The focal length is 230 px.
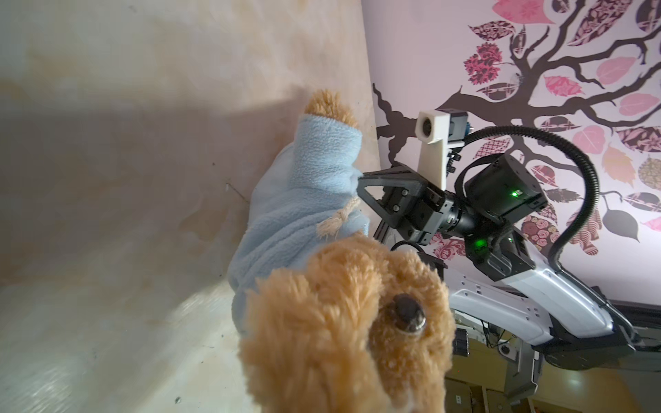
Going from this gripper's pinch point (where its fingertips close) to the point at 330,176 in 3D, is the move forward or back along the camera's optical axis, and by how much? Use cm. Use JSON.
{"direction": "forward", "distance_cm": 8.9}

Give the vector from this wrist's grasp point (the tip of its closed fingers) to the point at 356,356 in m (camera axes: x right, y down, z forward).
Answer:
(0.007, -0.009, -0.029)

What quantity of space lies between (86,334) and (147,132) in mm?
108

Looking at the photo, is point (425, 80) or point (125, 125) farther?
point (425, 80)

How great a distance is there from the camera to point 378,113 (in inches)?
28.11

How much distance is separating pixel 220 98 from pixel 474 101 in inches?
25.22

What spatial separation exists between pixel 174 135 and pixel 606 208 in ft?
2.882

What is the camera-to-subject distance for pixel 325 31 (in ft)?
1.257

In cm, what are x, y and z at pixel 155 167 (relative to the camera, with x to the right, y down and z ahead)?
(-11.6, -1.8, 14.9)

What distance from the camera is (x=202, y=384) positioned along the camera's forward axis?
0.172 metres

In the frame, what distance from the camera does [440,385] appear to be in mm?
85

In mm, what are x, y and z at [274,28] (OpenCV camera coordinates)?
(-69, -180, 263)

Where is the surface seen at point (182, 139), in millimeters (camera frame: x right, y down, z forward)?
(-109, -38, 166)

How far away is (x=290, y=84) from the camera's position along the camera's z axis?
11.35 inches

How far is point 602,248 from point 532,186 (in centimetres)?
57.8

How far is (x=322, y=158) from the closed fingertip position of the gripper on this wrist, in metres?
0.120

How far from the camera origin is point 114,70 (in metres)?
0.132

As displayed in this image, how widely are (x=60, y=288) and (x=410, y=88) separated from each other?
0.727 metres

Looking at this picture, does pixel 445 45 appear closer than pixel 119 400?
No

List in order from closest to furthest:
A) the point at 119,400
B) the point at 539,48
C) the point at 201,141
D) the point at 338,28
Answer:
1. the point at 119,400
2. the point at 201,141
3. the point at 338,28
4. the point at 539,48

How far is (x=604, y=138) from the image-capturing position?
52.8 centimetres

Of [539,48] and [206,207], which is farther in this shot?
[539,48]

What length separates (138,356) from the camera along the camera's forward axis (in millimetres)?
138

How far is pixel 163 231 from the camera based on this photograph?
152mm

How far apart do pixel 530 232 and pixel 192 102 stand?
0.823 metres

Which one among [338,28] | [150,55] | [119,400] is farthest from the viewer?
[338,28]

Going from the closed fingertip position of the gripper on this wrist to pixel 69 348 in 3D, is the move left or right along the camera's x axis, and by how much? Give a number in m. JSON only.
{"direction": "left", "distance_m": 0.129}
